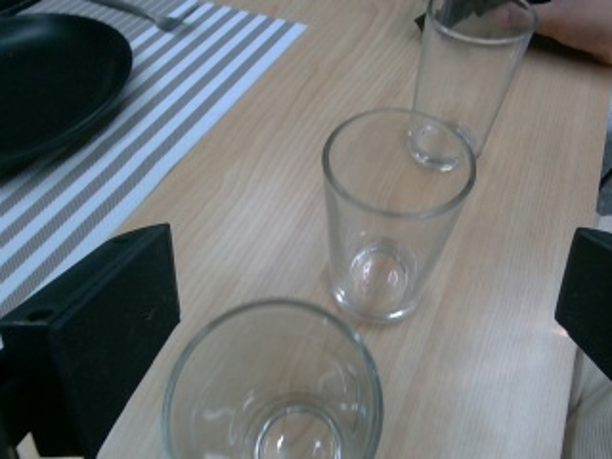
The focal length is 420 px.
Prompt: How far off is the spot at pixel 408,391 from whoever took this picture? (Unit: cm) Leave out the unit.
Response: 22.1

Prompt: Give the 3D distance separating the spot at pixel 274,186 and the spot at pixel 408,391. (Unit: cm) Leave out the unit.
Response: 16.9

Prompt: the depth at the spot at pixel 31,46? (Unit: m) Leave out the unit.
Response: 0.416

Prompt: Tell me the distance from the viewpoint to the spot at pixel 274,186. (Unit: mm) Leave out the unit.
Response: 311

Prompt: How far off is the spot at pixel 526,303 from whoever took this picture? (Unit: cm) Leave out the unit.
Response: 24.6

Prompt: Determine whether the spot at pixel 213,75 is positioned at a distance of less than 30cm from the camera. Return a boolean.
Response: false

